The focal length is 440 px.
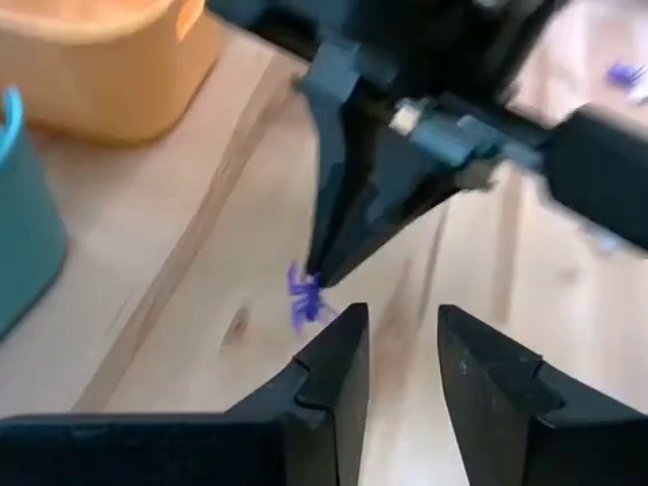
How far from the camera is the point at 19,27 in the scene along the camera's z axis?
19.1cm

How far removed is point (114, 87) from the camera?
22.0 cm

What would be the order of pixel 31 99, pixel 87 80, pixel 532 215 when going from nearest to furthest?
pixel 87 80 → pixel 31 99 → pixel 532 215

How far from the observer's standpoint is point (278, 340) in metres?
0.207

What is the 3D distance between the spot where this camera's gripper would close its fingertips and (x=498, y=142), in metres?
0.067

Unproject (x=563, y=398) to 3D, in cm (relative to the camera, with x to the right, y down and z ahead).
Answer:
(3.4, 2.2, 5.9)

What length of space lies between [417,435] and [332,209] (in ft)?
0.346

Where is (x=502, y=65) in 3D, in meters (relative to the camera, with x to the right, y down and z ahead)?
(0.058, -0.057, 0.136)

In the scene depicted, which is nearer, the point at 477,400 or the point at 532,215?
the point at 477,400

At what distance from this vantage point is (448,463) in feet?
0.595

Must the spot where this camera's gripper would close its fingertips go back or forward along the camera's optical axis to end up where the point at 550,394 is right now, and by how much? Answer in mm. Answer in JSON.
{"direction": "back", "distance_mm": 48}

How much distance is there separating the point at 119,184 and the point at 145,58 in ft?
0.232

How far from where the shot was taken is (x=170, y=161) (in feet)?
0.856

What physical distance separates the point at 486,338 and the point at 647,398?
0.603ft

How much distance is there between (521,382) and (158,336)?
0.581 ft

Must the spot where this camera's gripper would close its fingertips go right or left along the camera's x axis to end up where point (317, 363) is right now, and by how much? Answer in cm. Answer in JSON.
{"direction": "left", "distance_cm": 2.2}

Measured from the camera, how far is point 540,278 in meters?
0.233

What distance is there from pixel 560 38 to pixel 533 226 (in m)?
0.220

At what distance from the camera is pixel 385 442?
0.185 meters

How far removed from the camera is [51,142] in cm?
26.3

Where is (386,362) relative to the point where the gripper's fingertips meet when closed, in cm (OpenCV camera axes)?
(0.9, 3.6, 9.6)

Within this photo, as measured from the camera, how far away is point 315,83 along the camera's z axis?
0.155 metres

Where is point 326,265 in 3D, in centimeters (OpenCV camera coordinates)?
(0.1, 0.9, 17.7)

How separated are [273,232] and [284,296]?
3.8 cm

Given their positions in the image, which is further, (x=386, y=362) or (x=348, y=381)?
(x=386, y=362)

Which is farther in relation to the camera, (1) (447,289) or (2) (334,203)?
(1) (447,289)

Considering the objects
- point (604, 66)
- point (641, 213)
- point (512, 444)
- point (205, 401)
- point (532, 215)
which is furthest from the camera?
point (604, 66)
